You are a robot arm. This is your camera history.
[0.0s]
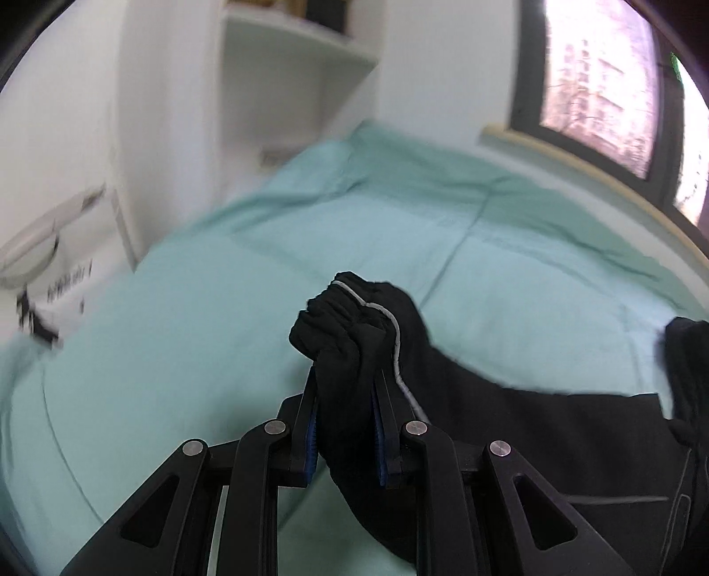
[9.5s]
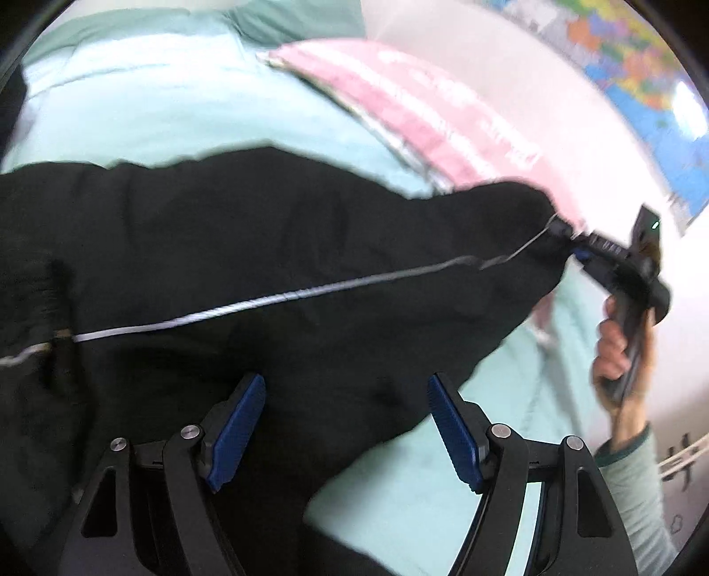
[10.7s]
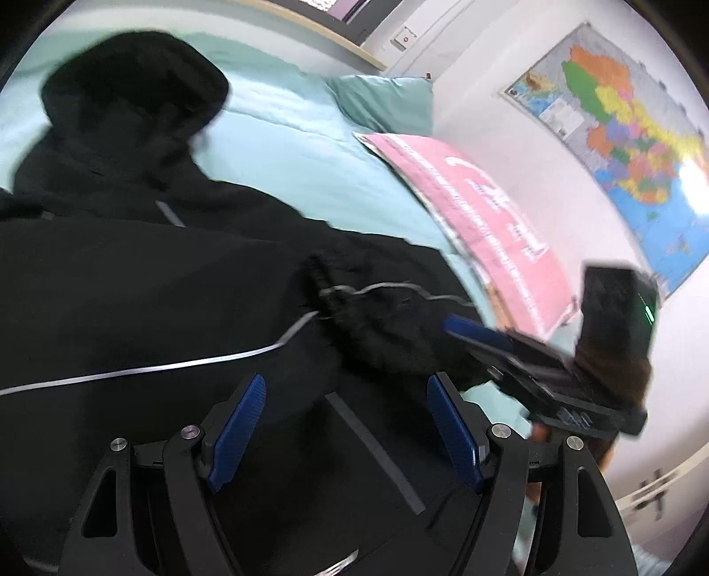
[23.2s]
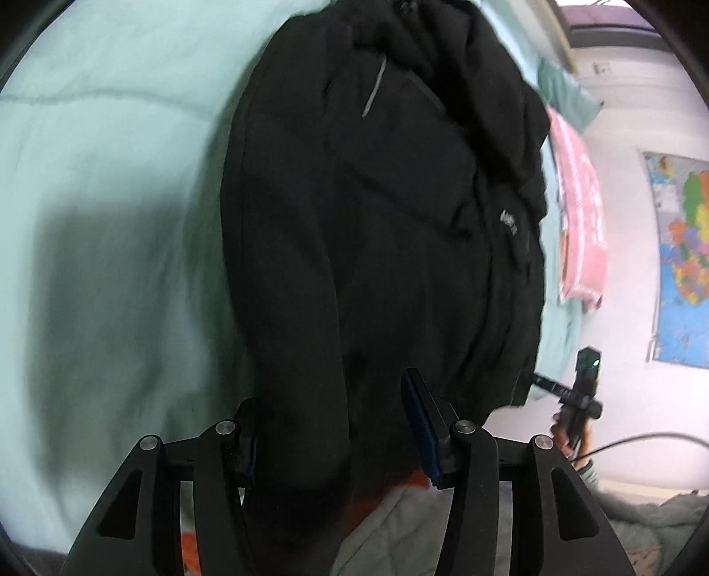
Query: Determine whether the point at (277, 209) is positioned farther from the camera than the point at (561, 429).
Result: no
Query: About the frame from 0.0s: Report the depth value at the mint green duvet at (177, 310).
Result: 253 millimetres or so.
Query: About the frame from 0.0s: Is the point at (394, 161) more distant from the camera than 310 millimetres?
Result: yes
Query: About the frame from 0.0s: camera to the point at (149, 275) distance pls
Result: Close to 285 millimetres.
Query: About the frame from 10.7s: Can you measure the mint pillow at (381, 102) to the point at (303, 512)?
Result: roughly 891 millimetres
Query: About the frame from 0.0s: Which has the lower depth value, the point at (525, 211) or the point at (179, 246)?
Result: It's the point at (179, 246).
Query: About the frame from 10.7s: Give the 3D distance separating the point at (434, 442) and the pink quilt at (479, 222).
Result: Somewhere around 525 millimetres.
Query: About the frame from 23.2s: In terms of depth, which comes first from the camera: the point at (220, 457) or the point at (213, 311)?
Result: The point at (220, 457) is closest.
